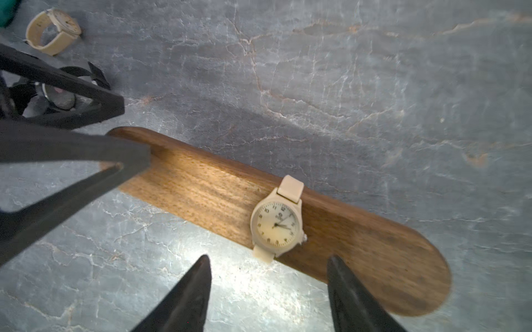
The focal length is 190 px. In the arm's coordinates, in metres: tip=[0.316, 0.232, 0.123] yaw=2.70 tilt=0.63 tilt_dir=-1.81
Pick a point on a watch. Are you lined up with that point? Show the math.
Watch: pixel (276, 223)
Where the gripper would land, going straight down: (272, 255)
Gap right in the picture ~ 0.003 m
Gap up in the picture ~ 0.018 m
Picture right, in the arm's axes = (cos(yaw), sin(yaw)) = (cos(2.70), sin(2.70)) = (-0.904, 0.427)
Picture up, in the arm's axes = (-sin(yaw), cos(yaw)) = (-0.427, -0.904)
Move = gap right * picture right + gap up * picture up = 0.003 * (-0.904, 0.427) + 0.018 * (-0.427, -0.904) = (-0.010, -0.015) m
New position = tip + move = (0.316, 0.232) + (-0.010, -0.015) = (0.306, 0.217) m
Length of the move = sqrt((-0.010)**2 + (-0.015)**2) = 0.018 m
Lined up (within 0.02 m)? 0.018 < 0.02, so yes
